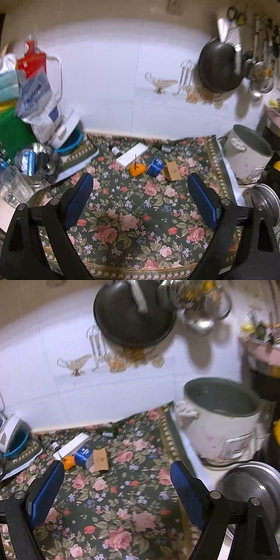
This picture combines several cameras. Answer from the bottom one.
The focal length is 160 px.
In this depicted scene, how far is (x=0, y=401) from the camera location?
50.4 cm

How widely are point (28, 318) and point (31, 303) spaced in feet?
0.190

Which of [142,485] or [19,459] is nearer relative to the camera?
[142,485]

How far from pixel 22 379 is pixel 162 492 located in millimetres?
649

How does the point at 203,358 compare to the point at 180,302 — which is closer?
the point at 180,302

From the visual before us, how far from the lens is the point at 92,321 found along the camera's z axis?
0.401 m

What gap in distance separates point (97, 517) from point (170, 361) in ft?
1.699

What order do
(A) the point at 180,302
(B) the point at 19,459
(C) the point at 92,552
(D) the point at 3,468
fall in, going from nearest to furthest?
(C) the point at 92,552, (A) the point at 180,302, (D) the point at 3,468, (B) the point at 19,459

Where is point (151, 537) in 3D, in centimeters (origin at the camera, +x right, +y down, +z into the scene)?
(3.7, 26.1, 27.6)

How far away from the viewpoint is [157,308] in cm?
33.5

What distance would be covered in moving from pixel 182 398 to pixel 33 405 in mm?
617

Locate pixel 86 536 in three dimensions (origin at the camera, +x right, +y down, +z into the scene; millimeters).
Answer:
(-117, 280, 277)

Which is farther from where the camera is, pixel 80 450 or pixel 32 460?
pixel 32 460

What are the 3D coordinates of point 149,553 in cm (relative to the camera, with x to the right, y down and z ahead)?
(3.4, 28.5, 24.1)

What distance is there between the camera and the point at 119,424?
59.5 cm

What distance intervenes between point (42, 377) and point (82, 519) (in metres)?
0.508

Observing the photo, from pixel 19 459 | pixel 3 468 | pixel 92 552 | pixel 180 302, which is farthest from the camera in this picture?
pixel 19 459

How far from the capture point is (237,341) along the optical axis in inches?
17.66

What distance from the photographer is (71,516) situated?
0.322 metres

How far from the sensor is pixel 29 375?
472 mm

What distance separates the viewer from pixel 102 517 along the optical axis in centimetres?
32.2

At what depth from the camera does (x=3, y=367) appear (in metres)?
0.430

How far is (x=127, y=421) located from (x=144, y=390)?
137mm
